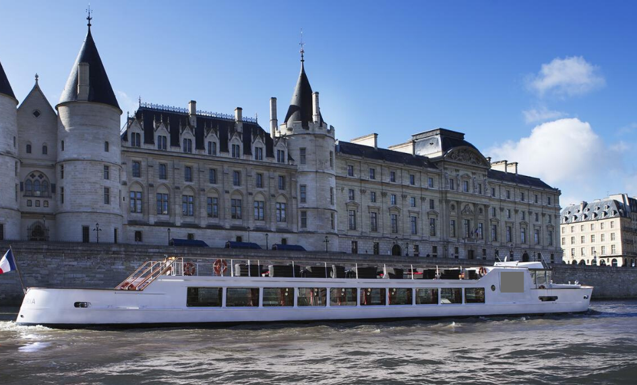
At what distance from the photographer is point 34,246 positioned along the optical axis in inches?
1831

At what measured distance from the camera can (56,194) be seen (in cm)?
5559

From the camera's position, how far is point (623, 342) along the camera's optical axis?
2939 centimetres

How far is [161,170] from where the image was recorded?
204 feet

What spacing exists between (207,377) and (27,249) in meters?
29.4

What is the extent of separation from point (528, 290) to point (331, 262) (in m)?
16.1

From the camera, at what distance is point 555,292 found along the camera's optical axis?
42.8 metres

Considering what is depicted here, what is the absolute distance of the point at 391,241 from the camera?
79.6 m

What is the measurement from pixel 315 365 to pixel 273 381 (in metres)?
2.81

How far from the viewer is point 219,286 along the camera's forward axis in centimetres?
3344

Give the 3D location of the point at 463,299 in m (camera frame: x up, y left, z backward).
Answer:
(-5.71, -7.72, -39.56)

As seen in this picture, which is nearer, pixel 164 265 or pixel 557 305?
pixel 164 265

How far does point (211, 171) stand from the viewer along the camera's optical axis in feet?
213

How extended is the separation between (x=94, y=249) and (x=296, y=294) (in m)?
19.2

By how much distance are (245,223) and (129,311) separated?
34464mm

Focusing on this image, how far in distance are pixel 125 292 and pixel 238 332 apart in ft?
16.6

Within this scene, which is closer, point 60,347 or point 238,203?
point 60,347

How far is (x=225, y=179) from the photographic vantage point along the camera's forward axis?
65.0 metres

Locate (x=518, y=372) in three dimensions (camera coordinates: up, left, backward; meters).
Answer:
(-5.37, -5.95, -22.16)

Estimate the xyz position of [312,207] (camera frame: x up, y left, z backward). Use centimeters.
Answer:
(-137, 56, -6856)

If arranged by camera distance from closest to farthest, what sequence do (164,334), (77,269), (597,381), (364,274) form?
(597,381) < (164,334) < (364,274) < (77,269)

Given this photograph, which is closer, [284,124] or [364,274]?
[364,274]

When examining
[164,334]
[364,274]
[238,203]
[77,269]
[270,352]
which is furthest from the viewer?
[238,203]
